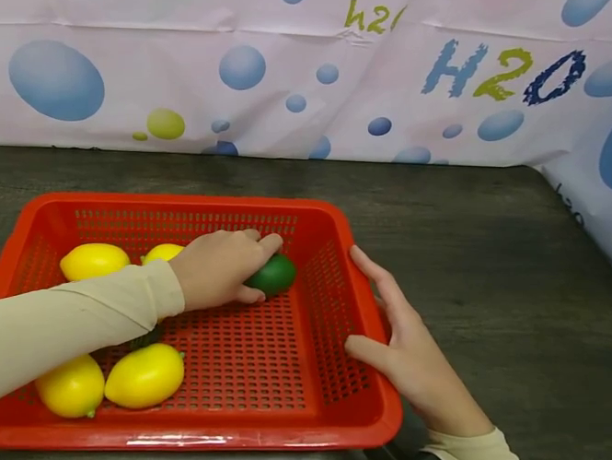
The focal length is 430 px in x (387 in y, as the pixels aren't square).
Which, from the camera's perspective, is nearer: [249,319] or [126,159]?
[249,319]

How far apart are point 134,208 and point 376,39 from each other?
0.354m

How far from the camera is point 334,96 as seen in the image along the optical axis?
593mm

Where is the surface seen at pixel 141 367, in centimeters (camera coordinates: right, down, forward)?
(-15.0, 14.2, 38.7)

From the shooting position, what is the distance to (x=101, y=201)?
450mm

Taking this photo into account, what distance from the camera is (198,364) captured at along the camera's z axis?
1.484 feet

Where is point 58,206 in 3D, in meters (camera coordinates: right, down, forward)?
(-0.263, -0.027, 0.421)

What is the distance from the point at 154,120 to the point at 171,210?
0.601 ft

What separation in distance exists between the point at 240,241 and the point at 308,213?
0.112 m

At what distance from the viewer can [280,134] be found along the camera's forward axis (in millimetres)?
643

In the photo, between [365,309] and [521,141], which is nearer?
[365,309]

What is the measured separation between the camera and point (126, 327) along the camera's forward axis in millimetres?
330

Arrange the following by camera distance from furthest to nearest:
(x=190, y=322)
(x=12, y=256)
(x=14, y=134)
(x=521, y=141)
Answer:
(x=521, y=141) → (x=14, y=134) → (x=190, y=322) → (x=12, y=256)

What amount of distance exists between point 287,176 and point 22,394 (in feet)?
1.550

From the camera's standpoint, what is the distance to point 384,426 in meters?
0.369

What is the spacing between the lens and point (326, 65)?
1.806 feet

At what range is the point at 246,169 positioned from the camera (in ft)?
2.203

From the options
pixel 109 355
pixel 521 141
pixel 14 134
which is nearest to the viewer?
pixel 109 355

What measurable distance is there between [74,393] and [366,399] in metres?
0.256

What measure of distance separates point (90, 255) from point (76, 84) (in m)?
0.257

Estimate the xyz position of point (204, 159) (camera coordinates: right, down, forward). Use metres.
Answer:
(-0.156, -0.122, 0.660)

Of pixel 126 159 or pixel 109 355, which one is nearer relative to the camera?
pixel 109 355

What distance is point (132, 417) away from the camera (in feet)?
1.253
